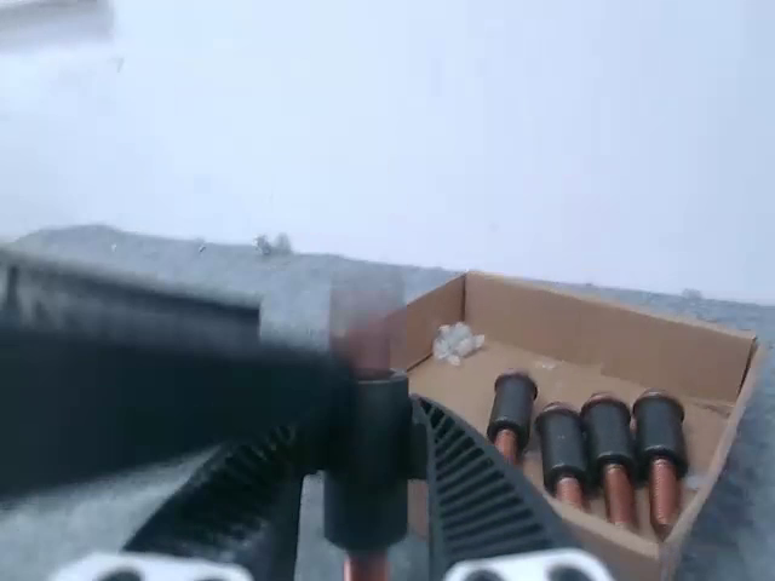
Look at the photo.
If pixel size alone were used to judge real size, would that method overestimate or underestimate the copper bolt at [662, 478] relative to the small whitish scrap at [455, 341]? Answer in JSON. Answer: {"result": "overestimate"}
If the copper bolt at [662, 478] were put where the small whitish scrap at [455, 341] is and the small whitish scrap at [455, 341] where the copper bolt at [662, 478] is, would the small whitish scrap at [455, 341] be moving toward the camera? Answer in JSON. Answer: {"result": "yes"}
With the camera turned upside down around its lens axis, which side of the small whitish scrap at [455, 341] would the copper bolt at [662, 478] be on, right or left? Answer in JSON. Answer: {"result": "left"}
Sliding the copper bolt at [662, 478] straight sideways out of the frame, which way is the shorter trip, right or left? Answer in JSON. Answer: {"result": "right"}
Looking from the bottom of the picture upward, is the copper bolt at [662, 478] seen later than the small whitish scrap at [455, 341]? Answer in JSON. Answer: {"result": "no"}
